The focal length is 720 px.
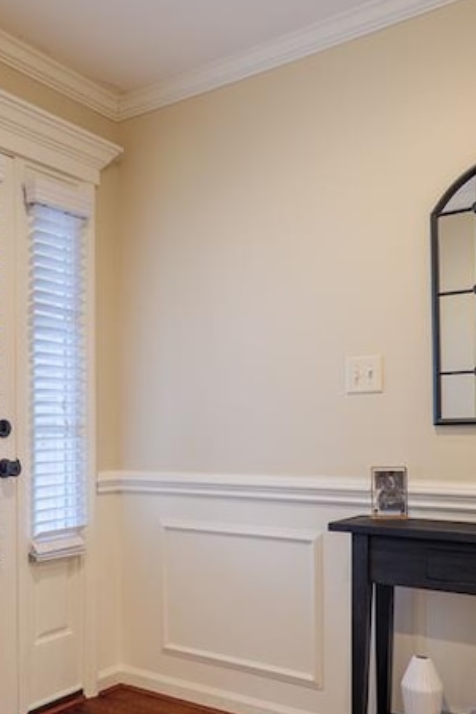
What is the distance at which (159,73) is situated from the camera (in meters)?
3.06

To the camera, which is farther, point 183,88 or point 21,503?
point 183,88

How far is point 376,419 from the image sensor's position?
8.41ft

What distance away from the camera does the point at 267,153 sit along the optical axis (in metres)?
2.88

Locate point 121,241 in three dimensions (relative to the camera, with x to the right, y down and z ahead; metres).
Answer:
(-0.53, -0.50, 3.22)

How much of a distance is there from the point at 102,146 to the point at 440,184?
1.38 m

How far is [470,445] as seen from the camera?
240 cm

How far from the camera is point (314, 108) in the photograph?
280 cm

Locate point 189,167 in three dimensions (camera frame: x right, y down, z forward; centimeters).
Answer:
(-22, -77, 306)

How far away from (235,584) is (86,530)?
656 mm

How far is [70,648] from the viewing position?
9.07 ft

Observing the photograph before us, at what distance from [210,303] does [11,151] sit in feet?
3.12

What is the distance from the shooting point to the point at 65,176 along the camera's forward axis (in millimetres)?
2923

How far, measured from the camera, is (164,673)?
2.90 m

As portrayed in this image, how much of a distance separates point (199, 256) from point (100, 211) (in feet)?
1.67

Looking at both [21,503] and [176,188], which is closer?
[21,503]

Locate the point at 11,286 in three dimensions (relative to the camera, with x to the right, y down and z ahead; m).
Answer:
(-0.84, -0.26, 2.60)

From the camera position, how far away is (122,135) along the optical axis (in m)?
3.27

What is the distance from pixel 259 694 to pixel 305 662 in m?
0.26

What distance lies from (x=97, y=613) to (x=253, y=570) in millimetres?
726
